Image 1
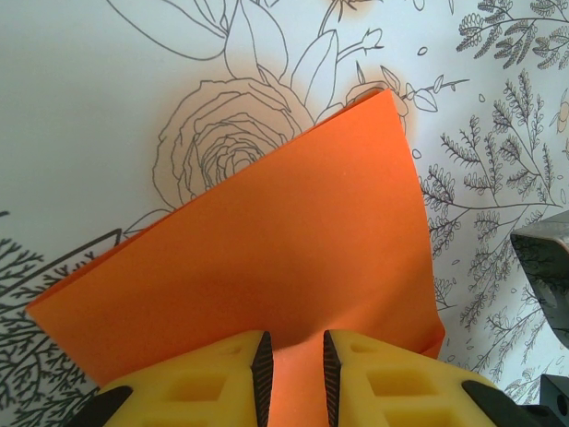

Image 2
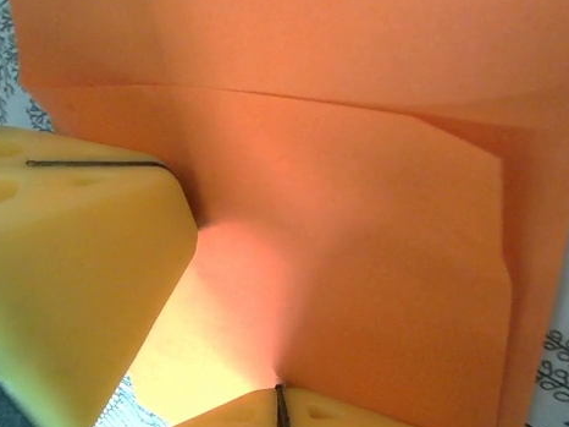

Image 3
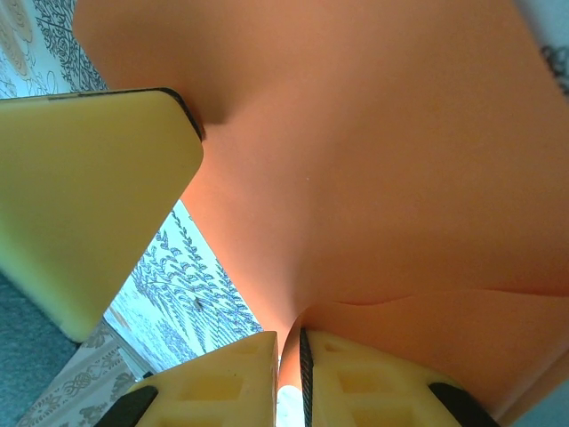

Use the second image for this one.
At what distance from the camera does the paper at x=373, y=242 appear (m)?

The camera depth at the paper at x=373, y=242 is 0.064 m.

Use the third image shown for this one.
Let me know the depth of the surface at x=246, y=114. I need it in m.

The z-distance from the camera to the surface at x=246, y=114 is 0.070 m.

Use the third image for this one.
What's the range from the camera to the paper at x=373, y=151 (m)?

Relative to the camera, the paper at x=373, y=151 sits at a depth of 0.054 m.

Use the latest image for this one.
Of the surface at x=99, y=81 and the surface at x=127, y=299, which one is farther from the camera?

Between the surface at x=127, y=299 and the surface at x=99, y=81, the object deeper in the scene is the surface at x=127, y=299.

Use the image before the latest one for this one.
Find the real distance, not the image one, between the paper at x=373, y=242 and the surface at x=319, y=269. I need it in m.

Measured point to point, the paper at x=373, y=242 and the surface at x=319, y=269 are 0.011 m apart.

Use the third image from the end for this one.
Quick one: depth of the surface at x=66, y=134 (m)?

The distance from the camera to the surface at x=66, y=134 is 0.062 m.

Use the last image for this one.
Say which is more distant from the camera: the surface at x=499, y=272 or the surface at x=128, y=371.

For the surface at x=499, y=272 versus the surface at x=128, y=371, the deeper object is the surface at x=128, y=371.

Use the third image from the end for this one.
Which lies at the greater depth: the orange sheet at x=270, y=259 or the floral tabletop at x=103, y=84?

Of the pair the orange sheet at x=270, y=259 and the floral tabletop at x=103, y=84, the one farther out is the orange sheet.

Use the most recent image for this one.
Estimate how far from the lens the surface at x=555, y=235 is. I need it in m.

Measured from the camera, the surface at x=555, y=235 is 0.041 m away.

